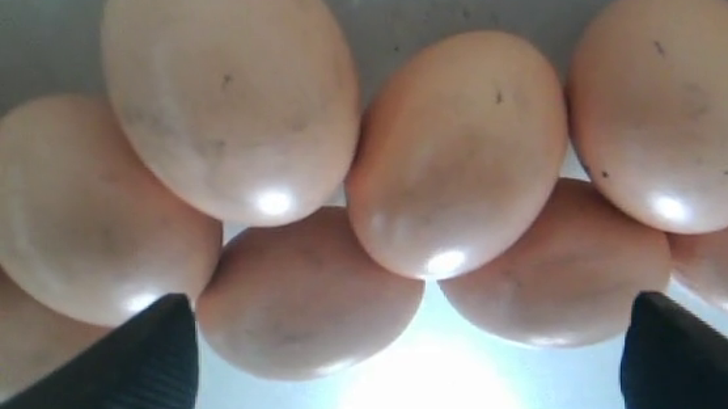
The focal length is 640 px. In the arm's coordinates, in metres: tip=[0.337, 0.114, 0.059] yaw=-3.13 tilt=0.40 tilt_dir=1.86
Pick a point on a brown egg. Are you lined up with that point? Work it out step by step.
Brown egg: pixel (228, 58)
Where the gripper would land: (404, 267)
Offset right in the picture: about -0.027 m
Offset up in the picture: about 0.048 m
Picture right, in the arm's axes = (cos(yaw), sin(yaw)) = (cos(-3.13), sin(-3.13)) = (-1.000, -0.012)
Picture up, in the arm's axes = (-sin(yaw), cos(yaw)) = (0.012, -1.000)
Move = offset right * picture right + offset up * picture up = -0.027 * (-1.000, -0.012) + 0.048 * (0.012, -1.000) = (0.028, -0.048) m
Target = tip + move = (0.337, 0.114) + (0.028, -0.048) = (0.365, 0.066) m
Length of the move = sqrt(0.028^2 + (-0.048)^2) = 0.056 m
Lined up (within 0.02 m)? 0.056 >= 0.02, so no
